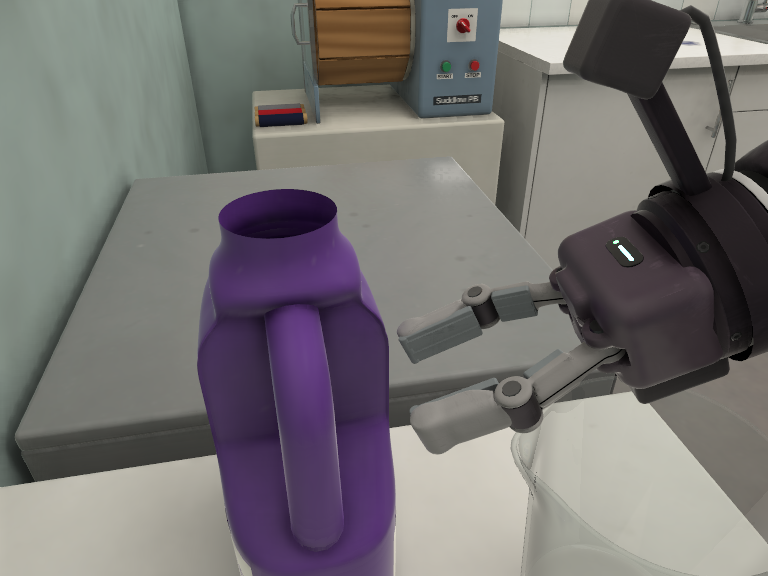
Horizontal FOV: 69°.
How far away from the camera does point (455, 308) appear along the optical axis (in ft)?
0.784

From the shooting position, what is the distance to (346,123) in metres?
1.550

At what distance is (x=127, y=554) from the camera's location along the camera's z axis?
382mm

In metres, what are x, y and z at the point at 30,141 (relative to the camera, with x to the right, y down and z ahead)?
(-0.376, -0.156, 0.596)

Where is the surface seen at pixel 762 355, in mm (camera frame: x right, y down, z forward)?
(1274, 227, 1886)

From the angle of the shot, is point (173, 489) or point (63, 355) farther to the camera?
point (63, 355)

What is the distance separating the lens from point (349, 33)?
1.474m

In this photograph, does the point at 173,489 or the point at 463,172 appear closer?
the point at 173,489

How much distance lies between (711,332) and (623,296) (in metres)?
0.032

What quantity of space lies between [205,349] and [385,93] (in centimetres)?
171.9

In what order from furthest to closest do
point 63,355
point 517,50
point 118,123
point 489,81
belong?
point 517,50
point 489,81
point 118,123
point 63,355

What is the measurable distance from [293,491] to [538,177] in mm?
1621

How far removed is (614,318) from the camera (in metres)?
0.183

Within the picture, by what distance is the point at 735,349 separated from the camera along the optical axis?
18.9 cm

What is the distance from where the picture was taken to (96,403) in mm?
504

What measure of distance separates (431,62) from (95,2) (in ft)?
2.824

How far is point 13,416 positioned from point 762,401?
6.301 ft

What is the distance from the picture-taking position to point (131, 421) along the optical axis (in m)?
0.489

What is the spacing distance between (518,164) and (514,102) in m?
0.190

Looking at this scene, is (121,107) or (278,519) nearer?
(278,519)

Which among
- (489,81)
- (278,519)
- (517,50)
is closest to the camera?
(278,519)

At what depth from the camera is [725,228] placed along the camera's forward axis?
17.5 centimetres

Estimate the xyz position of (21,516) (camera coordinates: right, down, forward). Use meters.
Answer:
(-0.263, 0.166, 0.407)
